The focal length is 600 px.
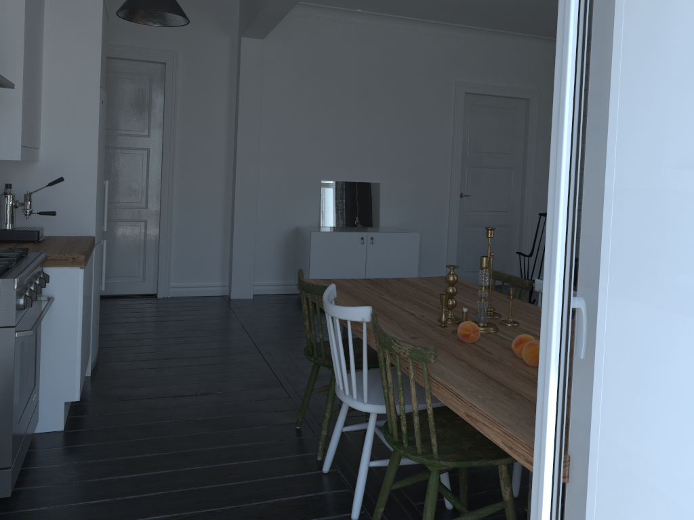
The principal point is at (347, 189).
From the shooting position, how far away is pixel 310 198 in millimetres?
6507

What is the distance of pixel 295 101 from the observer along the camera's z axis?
640 cm

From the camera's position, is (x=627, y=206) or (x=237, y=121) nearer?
(x=237, y=121)

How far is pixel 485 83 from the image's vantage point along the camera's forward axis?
7.18 metres

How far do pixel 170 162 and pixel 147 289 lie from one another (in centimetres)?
131

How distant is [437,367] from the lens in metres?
1.96

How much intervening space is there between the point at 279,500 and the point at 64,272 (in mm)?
1495

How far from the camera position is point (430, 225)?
701 cm

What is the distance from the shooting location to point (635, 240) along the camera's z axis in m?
14.9

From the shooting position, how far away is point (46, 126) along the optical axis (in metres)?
3.58

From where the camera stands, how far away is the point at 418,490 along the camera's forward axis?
8.36 feet

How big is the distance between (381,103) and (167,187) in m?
2.51

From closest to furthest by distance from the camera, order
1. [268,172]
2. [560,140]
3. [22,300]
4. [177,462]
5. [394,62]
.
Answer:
[560,140] → [22,300] → [177,462] → [268,172] → [394,62]

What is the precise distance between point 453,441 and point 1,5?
2843mm

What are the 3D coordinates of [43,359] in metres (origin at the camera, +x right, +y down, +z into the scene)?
(-1.48, 0.84, 2.92)

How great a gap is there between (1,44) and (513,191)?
5927mm

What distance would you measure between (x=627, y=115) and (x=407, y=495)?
14.7m

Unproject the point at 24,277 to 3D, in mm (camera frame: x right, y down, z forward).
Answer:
(-1245, 341, 2302)

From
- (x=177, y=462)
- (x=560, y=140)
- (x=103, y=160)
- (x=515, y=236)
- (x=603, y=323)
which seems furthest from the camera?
(x=603, y=323)

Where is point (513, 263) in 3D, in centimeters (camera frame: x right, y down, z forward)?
(209, 94, 748)

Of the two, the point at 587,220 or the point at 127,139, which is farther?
the point at 587,220

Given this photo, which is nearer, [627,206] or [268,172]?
[268,172]

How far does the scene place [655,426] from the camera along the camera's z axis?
542 inches
